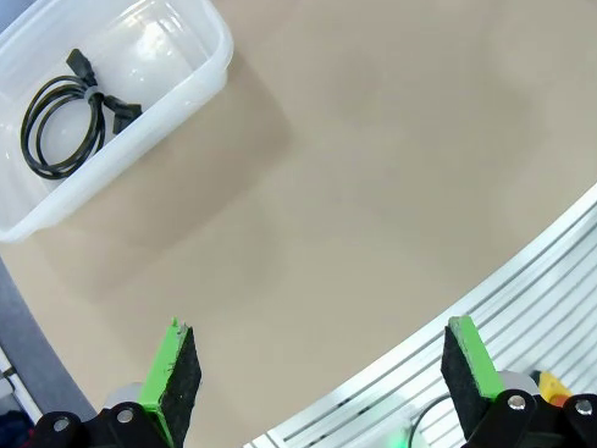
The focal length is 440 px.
Is the distance from the camera to point (106,199) greater than the distance to point (532,286)? True or false? false
In this picture, how far from the camera is point (340,29)? 49.9 cm
Estimate the distance that separates point (133,55) and point (532,286). 66.6 cm
Distance from camera to point (219,238) minus distance to point (195,9): what is it? 9.0 cm
In this picture, how far from the camera is point (462,104)? 49.5 cm
Tell me how far into the scene point (133,55) sits, measured from the camera. 49.5 cm
